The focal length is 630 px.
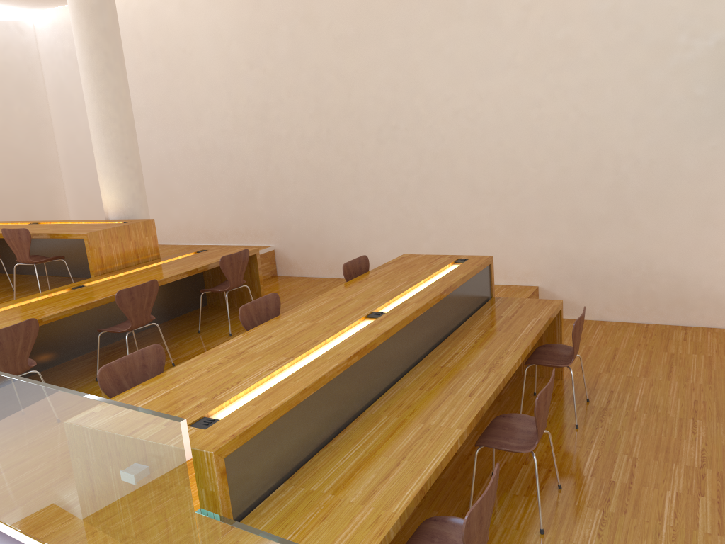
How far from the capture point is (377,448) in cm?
268

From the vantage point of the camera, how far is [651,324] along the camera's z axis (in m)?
5.72

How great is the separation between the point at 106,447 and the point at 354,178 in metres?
4.95

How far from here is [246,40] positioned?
23.3 feet

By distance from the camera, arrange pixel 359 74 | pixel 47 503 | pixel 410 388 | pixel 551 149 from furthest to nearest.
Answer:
pixel 359 74 → pixel 551 149 → pixel 410 388 → pixel 47 503

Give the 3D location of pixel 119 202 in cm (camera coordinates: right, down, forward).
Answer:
(-241, -68, 623)

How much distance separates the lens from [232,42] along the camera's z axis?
720 cm

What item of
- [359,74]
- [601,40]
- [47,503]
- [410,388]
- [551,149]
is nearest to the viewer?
[47,503]

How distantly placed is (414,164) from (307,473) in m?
4.45

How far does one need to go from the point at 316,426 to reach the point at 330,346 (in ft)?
1.71

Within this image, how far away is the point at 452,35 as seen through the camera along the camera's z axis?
19.6 feet

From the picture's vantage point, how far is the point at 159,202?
8333mm

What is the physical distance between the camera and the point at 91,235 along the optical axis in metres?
5.35

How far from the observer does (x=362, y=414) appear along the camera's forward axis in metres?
3.02

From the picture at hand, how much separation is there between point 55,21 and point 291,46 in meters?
3.85

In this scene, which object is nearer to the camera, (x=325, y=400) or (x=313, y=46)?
(x=325, y=400)

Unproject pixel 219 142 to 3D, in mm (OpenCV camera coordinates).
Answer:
(-1730, -1575, 7614)

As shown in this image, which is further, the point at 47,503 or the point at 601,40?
the point at 601,40

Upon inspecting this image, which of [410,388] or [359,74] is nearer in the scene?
[410,388]

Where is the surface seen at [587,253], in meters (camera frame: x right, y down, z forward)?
(2.10, -0.17, 5.86)

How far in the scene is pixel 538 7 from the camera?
5.57 meters

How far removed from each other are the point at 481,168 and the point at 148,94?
4.48 m

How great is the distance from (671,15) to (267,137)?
4245 mm
